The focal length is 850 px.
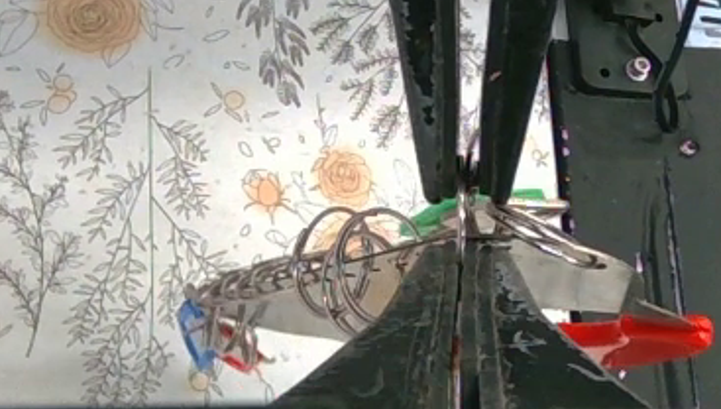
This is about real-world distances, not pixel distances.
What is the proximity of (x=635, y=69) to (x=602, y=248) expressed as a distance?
0.106 metres

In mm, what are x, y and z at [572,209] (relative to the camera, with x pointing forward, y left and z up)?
(438, -113, -3)

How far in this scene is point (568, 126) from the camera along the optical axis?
453 millimetres

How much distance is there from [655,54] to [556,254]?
35.7 cm

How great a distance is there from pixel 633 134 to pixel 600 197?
0.149 feet

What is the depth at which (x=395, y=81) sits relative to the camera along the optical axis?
442mm

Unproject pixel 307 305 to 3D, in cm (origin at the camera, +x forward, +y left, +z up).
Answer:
(19.8, 1.1, -2.3)

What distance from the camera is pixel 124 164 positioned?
40.2cm

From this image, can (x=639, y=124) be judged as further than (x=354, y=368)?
Yes

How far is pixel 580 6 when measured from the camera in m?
0.466

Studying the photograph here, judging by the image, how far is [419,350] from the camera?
0.095m

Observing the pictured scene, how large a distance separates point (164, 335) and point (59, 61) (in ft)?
0.446

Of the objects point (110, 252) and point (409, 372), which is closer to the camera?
point (409, 372)

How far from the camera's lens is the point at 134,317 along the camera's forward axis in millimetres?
384

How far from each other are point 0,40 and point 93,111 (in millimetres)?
52

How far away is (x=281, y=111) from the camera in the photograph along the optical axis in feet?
1.392

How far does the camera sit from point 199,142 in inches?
16.21

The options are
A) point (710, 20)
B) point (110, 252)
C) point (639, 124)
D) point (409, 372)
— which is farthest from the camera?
point (710, 20)

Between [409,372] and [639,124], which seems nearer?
[409,372]

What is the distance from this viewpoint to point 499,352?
0.092 meters

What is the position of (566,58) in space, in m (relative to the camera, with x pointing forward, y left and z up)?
(0.464, -0.117, 0.083)

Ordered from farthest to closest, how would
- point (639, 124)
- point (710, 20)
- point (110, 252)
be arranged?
point (710, 20) > point (639, 124) > point (110, 252)

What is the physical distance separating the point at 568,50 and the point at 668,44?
0.063 m
